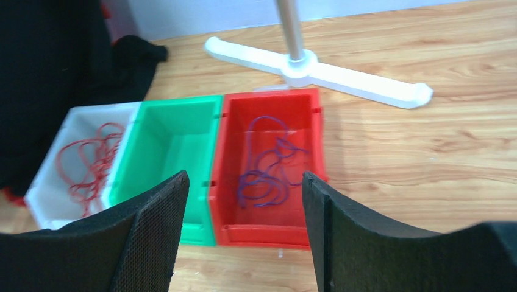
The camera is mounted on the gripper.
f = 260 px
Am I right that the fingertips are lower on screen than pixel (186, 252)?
no
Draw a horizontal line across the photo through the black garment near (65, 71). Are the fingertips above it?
no
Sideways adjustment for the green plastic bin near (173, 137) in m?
0.127 m to the left
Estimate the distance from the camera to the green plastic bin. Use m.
0.418 m
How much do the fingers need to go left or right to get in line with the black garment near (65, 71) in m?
0.300 m to the left
